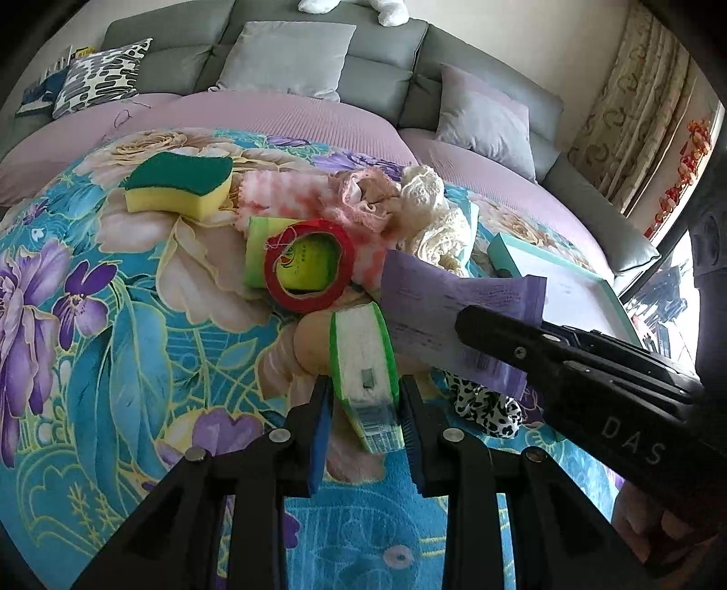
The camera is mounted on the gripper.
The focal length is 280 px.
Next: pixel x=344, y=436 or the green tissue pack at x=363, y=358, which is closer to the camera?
The green tissue pack at x=363, y=358
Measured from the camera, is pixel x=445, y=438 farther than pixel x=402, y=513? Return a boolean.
False
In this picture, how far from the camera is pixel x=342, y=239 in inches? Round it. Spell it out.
Seven inches
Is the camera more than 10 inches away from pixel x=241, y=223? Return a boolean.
False
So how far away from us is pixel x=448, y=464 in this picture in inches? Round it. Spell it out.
Three inches
